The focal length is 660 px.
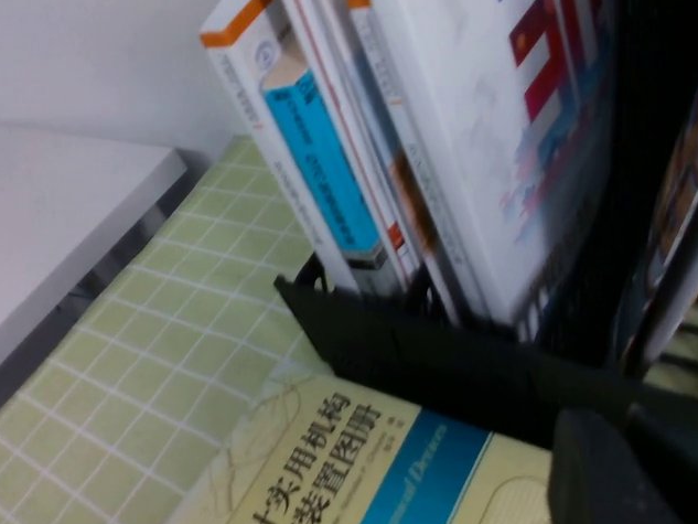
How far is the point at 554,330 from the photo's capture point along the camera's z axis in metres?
0.357

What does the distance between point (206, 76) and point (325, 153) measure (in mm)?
520

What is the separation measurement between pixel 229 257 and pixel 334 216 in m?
0.322

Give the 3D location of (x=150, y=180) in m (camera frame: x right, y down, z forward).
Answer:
(-0.267, -0.110, 0.897)

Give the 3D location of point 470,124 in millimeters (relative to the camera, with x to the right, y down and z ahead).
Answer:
(61, -69, 336)

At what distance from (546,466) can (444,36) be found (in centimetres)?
21.6

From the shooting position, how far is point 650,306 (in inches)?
12.94

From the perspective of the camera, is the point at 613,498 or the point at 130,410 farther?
the point at 130,410

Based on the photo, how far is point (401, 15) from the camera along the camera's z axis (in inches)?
10.85

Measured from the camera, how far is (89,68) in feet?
2.973

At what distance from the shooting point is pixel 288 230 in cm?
67.1

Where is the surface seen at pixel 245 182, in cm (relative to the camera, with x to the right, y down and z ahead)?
(-12.0, -9.2, 77.0)

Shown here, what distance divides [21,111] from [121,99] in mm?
243

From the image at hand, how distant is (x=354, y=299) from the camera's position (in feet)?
1.280

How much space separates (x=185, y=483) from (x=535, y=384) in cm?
28.2

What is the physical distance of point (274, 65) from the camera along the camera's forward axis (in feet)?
1.096

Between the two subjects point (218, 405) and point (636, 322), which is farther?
point (218, 405)

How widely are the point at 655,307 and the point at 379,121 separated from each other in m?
0.161

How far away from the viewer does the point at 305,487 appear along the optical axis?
0.382 meters

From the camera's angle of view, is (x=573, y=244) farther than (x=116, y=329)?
No

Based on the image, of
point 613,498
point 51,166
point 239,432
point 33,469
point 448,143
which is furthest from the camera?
point 51,166

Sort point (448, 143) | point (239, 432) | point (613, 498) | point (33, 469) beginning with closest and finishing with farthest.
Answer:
point (613, 498)
point (448, 143)
point (239, 432)
point (33, 469)

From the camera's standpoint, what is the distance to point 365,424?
0.396 m
